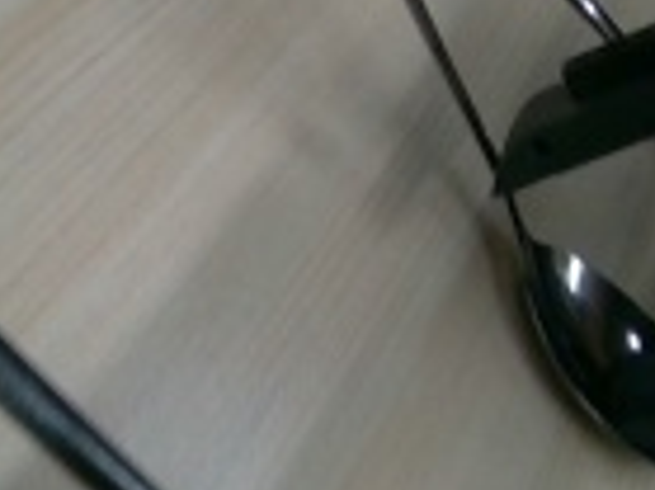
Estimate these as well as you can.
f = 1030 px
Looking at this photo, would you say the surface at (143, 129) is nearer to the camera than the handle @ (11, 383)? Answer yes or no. No.
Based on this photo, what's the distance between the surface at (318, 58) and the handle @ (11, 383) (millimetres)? 91
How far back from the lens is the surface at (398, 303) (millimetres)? 184
